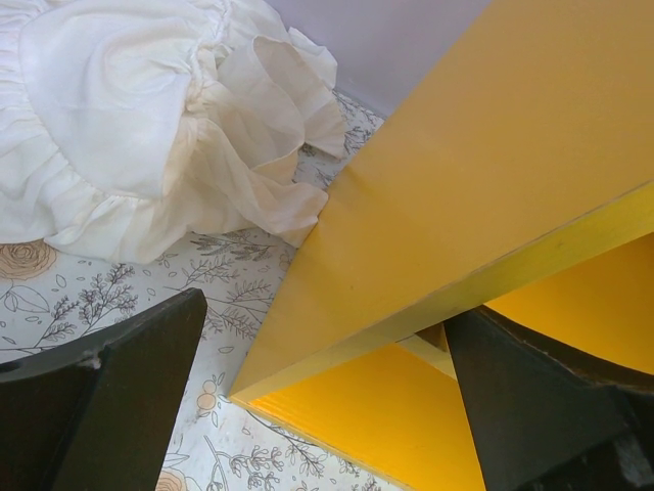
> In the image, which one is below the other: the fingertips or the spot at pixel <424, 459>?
the spot at pixel <424, 459>
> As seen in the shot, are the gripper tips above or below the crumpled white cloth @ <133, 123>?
below
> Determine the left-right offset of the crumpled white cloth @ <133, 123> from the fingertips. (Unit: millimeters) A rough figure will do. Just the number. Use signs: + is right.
-112
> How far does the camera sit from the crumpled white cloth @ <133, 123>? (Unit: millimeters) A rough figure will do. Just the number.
233
